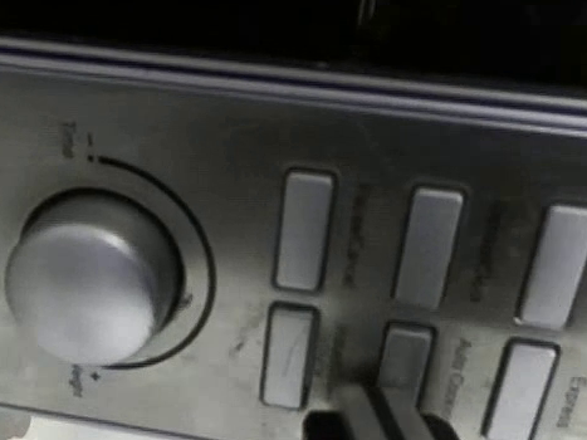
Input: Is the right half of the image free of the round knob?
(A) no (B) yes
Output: B
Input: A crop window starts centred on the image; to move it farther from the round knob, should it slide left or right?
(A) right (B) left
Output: A
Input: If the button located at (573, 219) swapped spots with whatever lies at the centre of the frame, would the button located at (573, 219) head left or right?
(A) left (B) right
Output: A
